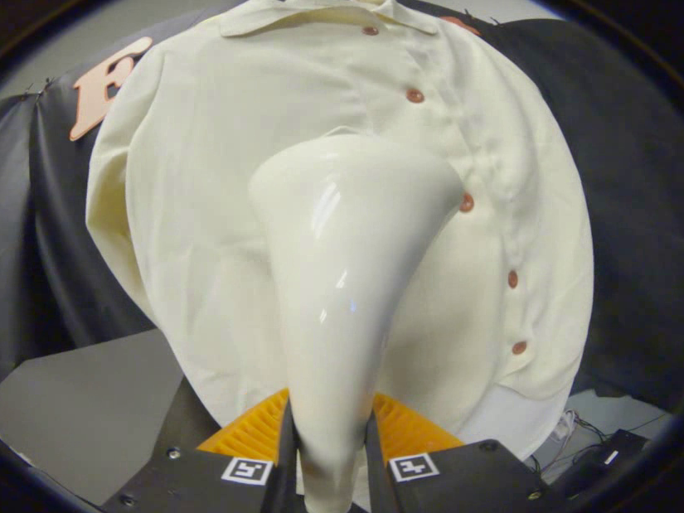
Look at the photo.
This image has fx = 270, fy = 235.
**Question:** How far is the surface at column 458, row 146 to the surface at column 247, row 398? Roughly is fine. Reply in plain English.
**Answer:** Roughly 26 cm in a straight line.

**Question:** Say the depth of the surface at column 458, row 146. Roughly is fine. Reply in plain English.
**Answer:** 17 cm.

**Question:** what depth is the surface at column 332, row 90 at
Roughly is fine. Reply in plain English.
**Answer:** I'd say 16 cm.

**Question:** Is the separation between the surface at column 502, row 327 and the camera under 30 cm?
**Answer:** yep

**Question:** Pick the nearer of the surface at column 540, row 185 and the surface at column 247, row 398. Reply in plain English.
**Answer:** It's the surface at column 247, row 398.

**Question:** Tell me the distance from the camera to the surface at column 499, row 154. Roughly is fine. Reply in plain English.
**Answer:** It's roughly 18 cm from the lens.

